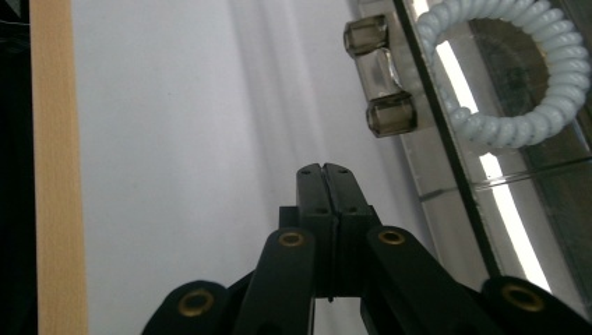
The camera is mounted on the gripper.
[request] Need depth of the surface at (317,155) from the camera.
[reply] roughly 0.159 m
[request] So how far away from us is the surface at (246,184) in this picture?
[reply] roughly 0.155 m
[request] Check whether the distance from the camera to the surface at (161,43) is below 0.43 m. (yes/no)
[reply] yes
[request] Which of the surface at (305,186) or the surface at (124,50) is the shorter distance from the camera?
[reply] the surface at (305,186)
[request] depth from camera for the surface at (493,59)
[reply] roughly 0.165 m
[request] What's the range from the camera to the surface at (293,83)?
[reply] roughly 0.169 m
